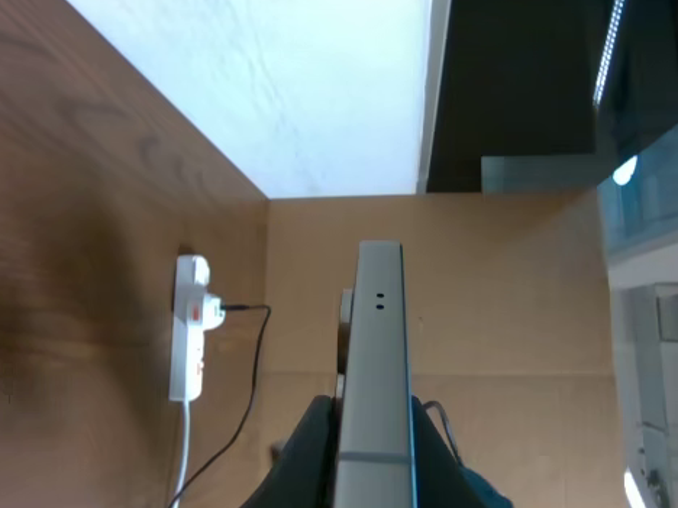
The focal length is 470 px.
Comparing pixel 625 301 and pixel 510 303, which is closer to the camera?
pixel 510 303

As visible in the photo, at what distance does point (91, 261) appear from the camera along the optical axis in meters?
0.517

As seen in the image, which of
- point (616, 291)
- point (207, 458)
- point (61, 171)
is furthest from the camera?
point (616, 291)

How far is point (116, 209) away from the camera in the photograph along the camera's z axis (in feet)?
1.847

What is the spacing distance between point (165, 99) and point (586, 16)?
1.939 ft

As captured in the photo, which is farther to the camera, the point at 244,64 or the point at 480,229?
the point at 480,229

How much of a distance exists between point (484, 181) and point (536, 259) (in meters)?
0.212

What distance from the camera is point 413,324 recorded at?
103.6 centimetres

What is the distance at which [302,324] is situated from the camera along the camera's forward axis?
110.1cm

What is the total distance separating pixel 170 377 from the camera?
67.4cm

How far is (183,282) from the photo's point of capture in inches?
27.20

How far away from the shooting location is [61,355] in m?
0.469

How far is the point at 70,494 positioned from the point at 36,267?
0.229 m

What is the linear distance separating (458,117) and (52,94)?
0.634 metres

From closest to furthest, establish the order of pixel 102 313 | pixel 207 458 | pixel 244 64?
pixel 102 313, pixel 244 64, pixel 207 458

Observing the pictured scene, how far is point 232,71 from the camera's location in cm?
61.3

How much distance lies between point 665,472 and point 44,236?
3200 millimetres

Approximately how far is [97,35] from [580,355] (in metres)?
0.988

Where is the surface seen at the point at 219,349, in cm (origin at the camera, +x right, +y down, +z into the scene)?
(-21.1, 17.0, 85.1)

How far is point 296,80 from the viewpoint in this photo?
2.075 feet

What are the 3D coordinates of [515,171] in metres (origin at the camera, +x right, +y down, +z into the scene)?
(0.403, -0.189, 1.049)

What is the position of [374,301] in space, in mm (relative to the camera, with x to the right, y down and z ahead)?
(7, 10, 96)

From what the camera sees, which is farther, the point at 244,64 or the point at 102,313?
the point at 244,64
